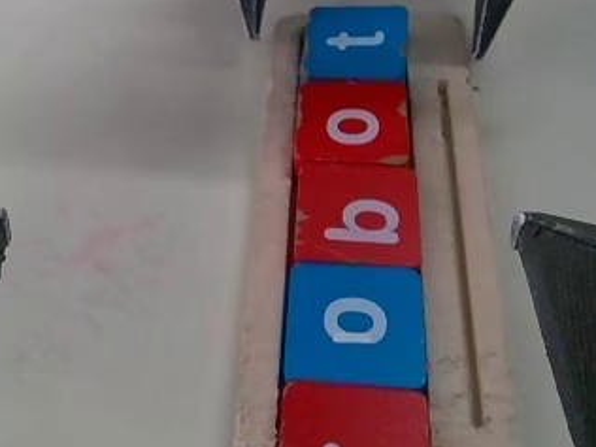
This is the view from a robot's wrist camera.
The distance between the lens and point 148,138 is 0.219 meters.
From the lens, point 574,413 is about 0.092 meters away.
Point 574,413 lies at a distance from point 159,300 of about 0.116 meters.
